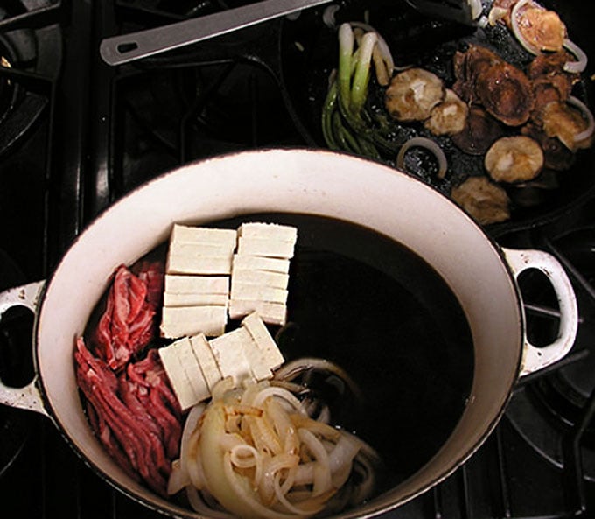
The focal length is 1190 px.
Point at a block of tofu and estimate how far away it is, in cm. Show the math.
Position in the image: (184, 373)
Opposite edges: (172, 343), (196, 403)
Size in pixels = sqrt((196 - 172)**2 + (403 - 343)**2) = 65 px
True size ~ 4.0 cm
Distance from the camera = focal length * true size / size in pixels = 1190 * 4.0 / 65 = 73.2 cm
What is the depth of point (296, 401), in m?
0.729
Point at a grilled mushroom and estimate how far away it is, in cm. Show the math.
Position in the image: (413, 94)
Opposite edges: (387, 109), (440, 79)
Size in pixels = sqrt((440 - 387)**2 + (109 - 79)**2) = 61 px
True size ~ 4.6 cm
Distance from the camera = focal length * true size / size in pixels = 1190 * 4.6 / 61 = 89.7 cm
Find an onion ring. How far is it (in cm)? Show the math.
Position in the image: (428, 147)
Opposite edges: (402, 147), (447, 161)
Size in pixels = sqrt((447 - 402)**2 + (161 - 147)**2) = 47 px
True size ~ 3.5 cm
Distance from the camera = focal length * true size / size in pixels = 1190 * 3.5 / 47 = 88.6 cm
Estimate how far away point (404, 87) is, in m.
0.886
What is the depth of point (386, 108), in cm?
89.5
